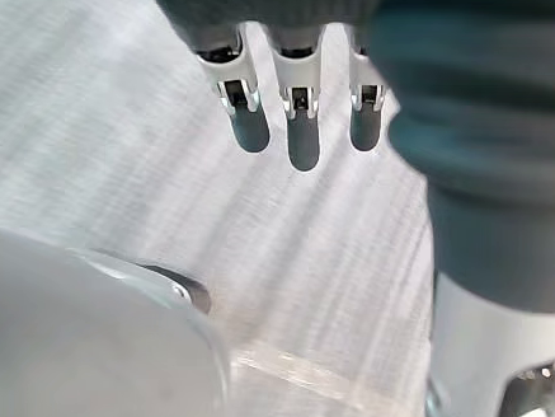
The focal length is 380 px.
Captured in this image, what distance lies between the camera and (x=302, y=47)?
157 mm

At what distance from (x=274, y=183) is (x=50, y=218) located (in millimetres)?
279

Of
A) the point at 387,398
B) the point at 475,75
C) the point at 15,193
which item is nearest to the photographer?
the point at 475,75

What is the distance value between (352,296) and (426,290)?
165 mm

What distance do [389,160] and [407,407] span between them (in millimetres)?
425

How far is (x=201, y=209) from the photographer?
1.737ft

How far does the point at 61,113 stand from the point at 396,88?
20.24 inches

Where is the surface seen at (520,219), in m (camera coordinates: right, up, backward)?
(0.030, -0.001, -0.045)

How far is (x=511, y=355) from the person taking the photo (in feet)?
0.19

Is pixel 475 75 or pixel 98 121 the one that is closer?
pixel 475 75

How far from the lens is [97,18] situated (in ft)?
1.71

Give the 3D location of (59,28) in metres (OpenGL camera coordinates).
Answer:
(-0.261, 0.218, -0.503)

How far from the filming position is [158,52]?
540 millimetres

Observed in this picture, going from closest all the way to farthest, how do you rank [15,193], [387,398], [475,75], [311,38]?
1. [475,75]
2. [311,38]
3. [15,193]
4. [387,398]

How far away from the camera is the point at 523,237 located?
4.6cm

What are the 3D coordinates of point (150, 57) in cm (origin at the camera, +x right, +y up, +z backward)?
(-16.5, 19.9, -53.6)

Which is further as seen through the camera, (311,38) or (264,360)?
(264,360)

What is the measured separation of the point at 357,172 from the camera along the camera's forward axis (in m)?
0.63

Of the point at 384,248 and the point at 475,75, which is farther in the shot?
the point at 384,248

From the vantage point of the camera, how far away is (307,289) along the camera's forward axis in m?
0.57

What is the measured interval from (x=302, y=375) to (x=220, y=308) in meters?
0.16

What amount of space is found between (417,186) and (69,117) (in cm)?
54.6

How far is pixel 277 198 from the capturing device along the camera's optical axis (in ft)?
1.87
